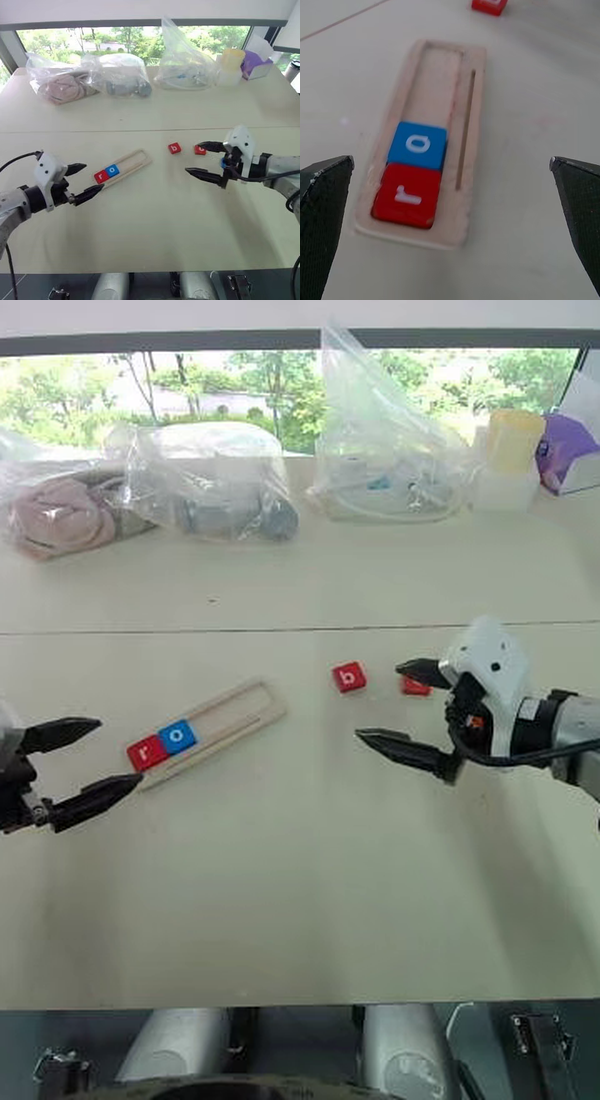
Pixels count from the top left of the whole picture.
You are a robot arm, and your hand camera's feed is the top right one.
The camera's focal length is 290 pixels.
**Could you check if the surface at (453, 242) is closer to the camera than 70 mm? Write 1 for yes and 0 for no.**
0

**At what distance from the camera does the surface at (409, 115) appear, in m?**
Along the camera's viewing axis, the surface at (409, 115) is 0.175 m out.

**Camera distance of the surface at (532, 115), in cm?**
Looking through the camera, the surface at (532, 115) is about 19.0 cm away.

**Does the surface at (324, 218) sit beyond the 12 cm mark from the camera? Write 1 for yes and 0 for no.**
0

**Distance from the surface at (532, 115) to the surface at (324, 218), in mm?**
The straight-line distance between the surface at (324, 218) and the surface at (532, 115) is 150 mm.

